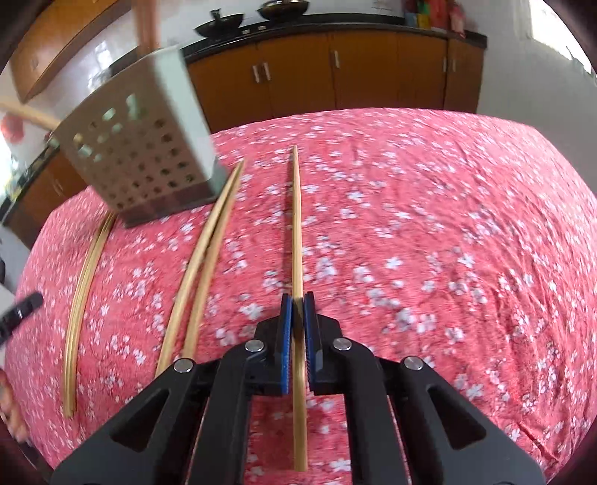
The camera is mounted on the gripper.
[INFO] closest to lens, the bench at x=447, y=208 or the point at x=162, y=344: point at x=162, y=344
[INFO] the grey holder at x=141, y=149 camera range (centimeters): 14.4
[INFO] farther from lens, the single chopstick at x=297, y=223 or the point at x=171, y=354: single chopstick at x=297, y=223
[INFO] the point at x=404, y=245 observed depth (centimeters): 14.5
